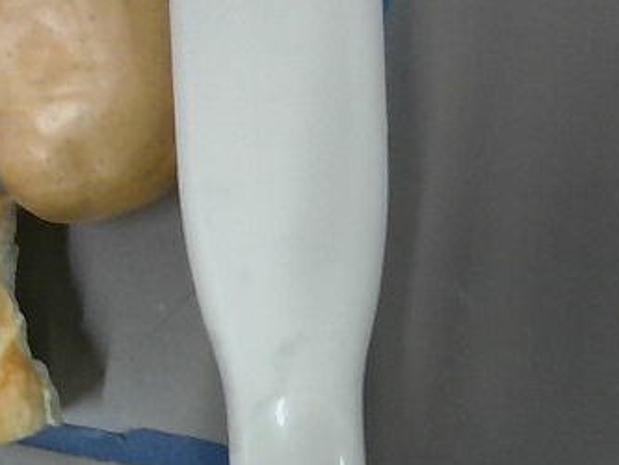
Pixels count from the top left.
<question>From the point at (302, 257), how far is the point at (560, 402)?
1: 17 cm
2: 11 cm</question>
<answer>2</answer>
<question>please estimate depth for the point at (302, 257)
1: 15 cm
2: 42 cm
3: 21 cm
4: 30 cm</question>
<answer>1</answer>
<question>What's the distance from my viewpoint to the point at (65, 328)?
1: 22 cm
2: 12 cm
3: 7 cm</question>
<answer>1</answer>
<question>Is the point at (261, 64) nearer the camera than the point at (69, 147), or is it the reverse?
1: the point at (69, 147)
2: the point at (261, 64)</question>
<answer>2</answer>
<question>I'd like to know which is nearer the camera: the point at (573, 443) or the point at (86, 119).
1: the point at (86, 119)
2: the point at (573, 443)</question>
<answer>1</answer>
<question>How far does the camera sit from the point at (560, 402)?
1: 23 cm
2: 101 cm
3: 48 cm</question>
<answer>1</answer>
